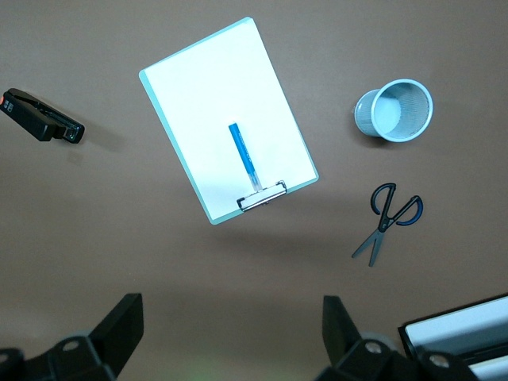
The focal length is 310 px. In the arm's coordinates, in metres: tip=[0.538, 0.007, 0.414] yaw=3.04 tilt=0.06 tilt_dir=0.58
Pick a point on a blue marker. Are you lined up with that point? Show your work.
Blue marker: at (236, 136)
Spot straight below the gripper: (258, 189)
Offset right in the picture ≈ -0.037 m
Offset up in the picture ≈ 0.097 m
Picture right, in the arm's axes = (cos(yaw), sin(yaw)) = (cos(3.04), sin(3.04)) = (-0.995, 0.101)
Picture up, in the arm's axes = (-sin(yaw), cos(yaw)) = (-0.101, -0.995)
Move = offset right × picture right + offset up × picture up = -0.037 × (-0.995, 0.101) + 0.097 × (-0.101, -0.995) = (0.027, -0.100) m
Goal = tip + move = (0.538, 0.007) + (0.027, -0.100) = (0.565, -0.093) m
Distance to move = √(0.027² + (-0.100)²) = 0.104 m
Lined up (within 0.02 m)? 0.104 ≥ 0.02, so no
